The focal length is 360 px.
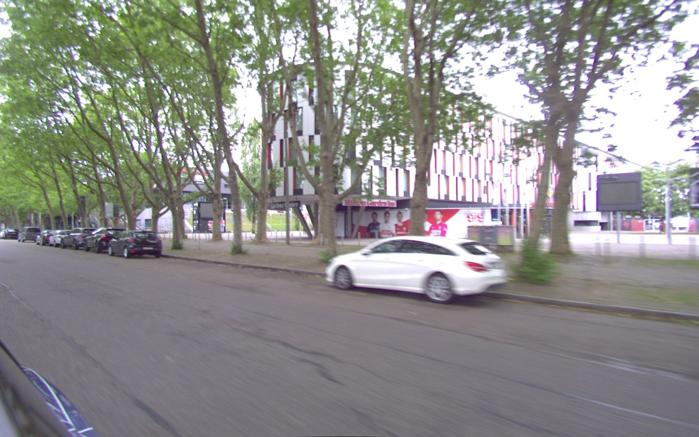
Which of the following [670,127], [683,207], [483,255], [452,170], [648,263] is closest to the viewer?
[483,255]

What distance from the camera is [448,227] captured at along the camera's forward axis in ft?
134

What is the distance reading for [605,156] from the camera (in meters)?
15.8

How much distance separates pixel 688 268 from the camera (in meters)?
11.7

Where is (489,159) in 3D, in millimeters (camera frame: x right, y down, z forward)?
(20842, -8013, 52149)

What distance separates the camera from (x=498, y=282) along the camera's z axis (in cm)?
734

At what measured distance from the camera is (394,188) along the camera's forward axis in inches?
1565

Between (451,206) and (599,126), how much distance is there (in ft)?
84.4

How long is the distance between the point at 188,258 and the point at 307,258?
6.88 m

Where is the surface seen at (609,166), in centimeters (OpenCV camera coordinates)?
(1153, -215, 1576)

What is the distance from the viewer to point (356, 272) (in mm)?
9024

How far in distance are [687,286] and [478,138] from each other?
1646 centimetres

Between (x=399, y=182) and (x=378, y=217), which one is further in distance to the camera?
(x=378, y=217)

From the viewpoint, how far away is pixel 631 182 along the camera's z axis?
2709cm

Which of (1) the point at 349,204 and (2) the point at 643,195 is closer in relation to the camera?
(2) the point at 643,195

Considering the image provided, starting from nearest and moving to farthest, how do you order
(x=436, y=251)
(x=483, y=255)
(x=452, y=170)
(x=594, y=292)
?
(x=483, y=255)
(x=436, y=251)
(x=594, y=292)
(x=452, y=170)

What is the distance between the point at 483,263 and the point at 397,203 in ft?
118

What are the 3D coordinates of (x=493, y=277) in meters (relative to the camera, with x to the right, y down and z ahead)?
(2.97, 1.16, 7.21)

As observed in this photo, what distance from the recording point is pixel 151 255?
784 inches

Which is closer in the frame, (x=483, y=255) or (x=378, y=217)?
(x=483, y=255)

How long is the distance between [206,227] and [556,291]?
74492mm

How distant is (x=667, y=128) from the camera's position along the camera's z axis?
699 inches

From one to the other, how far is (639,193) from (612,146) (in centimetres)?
1525
